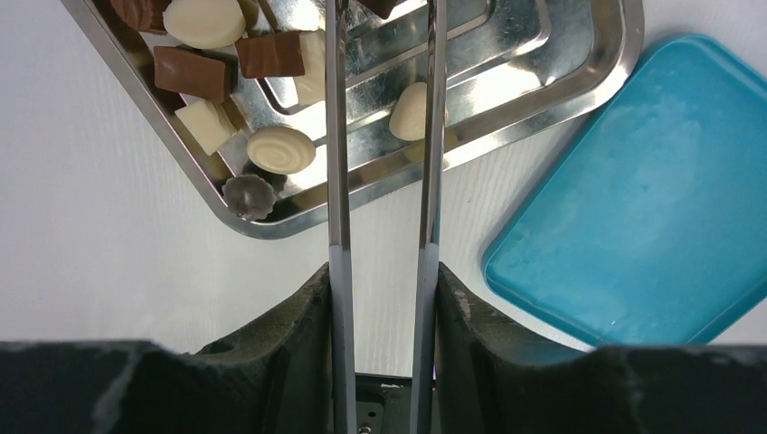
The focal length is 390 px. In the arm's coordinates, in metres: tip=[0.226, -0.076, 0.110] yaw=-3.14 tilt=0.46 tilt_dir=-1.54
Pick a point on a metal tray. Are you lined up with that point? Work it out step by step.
Metal tray: pixel (544, 53)
Going straight down, the gripper lands at: (387, 187)
Error right in the picture: about 0.085 m
Error up in the picture: about 0.073 m
Picture right, in the arm's axes = (cos(yaw), sin(yaw)) = (cos(-3.14), sin(-3.14)) = (-1.000, -0.002)
Picture up, in the arm's axes = (-sin(yaw), cos(yaw)) = (0.002, -1.000)
Move = error right * picture right + error up * picture up = 0.085 * (-1.000, -0.002) + 0.073 * (0.002, -1.000) = (-0.085, -0.073) m
Target = tip + move = (0.226, -0.076) + (-0.085, -0.073) = (0.141, -0.149) m
Length of the move = sqrt((-0.085)^2 + (-0.073)^2) = 0.112 m
Lined up (within 0.02 m)? 0.112 >= 0.02, so no
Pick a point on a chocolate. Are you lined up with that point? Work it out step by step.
Chocolate: pixel (193, 74)
Going straight down, the gripper lands at: (387, 187)
Error right in the picture: about -0.098 m
Error up in the picture: about 0.065 m
Picture right, in the arm's axes = (cos(yaw), sin(yaw)) = (cos(-3.14), sin(-3.14)) = (-1.000, -0.002)
Picture up, in the arm's axes = (-sin(yaw), cos(yaw)) = (0.002, -1.000)
Move = error right * picture right + error up * picture up = -0.098 * (-1.000, -0.002) + 0.065 * (0.002, -1.000) = (0.098, -0.065) m
Target = tip + move = (0.226, -0.076) + (0.098, -0.065) = (0.324, -0.141) m
Length of the move = sqrt(0.098^2 + (-0.065)^2) = 0.118 m
Lined up (within 0.02 m)? 0.118 >= 0.02, so no
